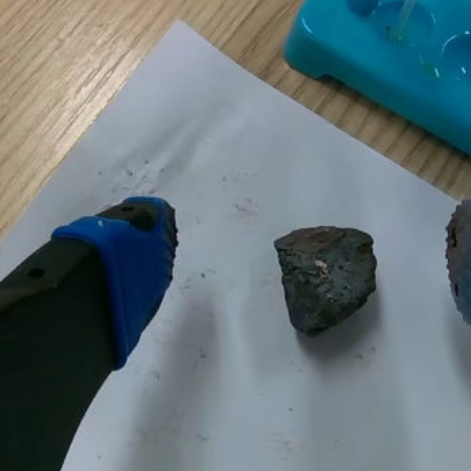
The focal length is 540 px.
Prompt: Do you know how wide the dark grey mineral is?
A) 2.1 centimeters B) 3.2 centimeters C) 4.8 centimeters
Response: A

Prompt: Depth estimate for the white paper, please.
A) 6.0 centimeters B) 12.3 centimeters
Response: B

